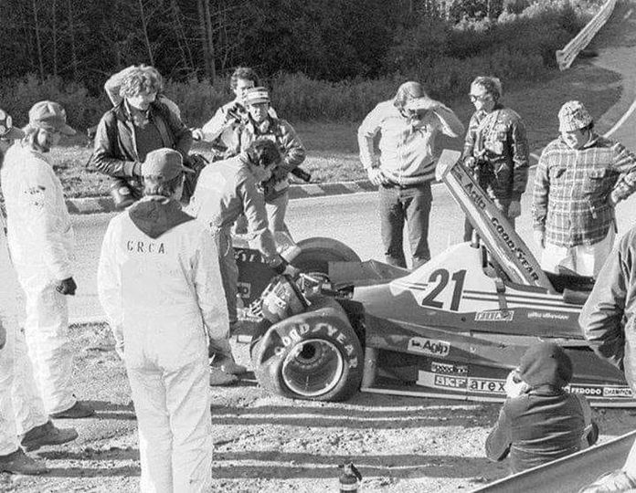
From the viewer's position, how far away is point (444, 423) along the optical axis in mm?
7461

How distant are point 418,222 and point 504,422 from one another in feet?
14.6

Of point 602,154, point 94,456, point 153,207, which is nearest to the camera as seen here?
point 153,207

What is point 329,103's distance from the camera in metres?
22.4

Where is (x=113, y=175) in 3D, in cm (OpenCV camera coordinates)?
(-163, -56, 868)

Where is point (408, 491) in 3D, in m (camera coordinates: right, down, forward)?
(0.54, 1.45, 6.45)

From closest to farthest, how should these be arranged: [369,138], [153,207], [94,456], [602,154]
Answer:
[153,207] → [94,456] → [602,154] → [369,138]

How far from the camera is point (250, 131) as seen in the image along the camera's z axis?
33.5 feet

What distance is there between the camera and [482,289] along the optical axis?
25.2ft

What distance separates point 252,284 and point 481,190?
7.07ft

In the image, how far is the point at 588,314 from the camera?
17.1 ft

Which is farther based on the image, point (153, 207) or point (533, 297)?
point (533, 297)

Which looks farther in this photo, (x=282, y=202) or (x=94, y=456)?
(x=282, y=202)

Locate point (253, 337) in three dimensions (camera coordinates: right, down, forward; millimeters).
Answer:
(-472, 667, 7996)

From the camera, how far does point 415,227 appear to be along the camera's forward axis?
32.0ft

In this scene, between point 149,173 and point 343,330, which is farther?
point 343,330

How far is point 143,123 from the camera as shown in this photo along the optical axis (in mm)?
8758

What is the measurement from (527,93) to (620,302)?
20.4m

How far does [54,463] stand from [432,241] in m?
6.67

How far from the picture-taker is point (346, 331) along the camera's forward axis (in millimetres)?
7434

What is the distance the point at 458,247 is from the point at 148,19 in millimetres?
21208

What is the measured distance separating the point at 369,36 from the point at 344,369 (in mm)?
24632

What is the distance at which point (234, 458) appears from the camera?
22.7 feet
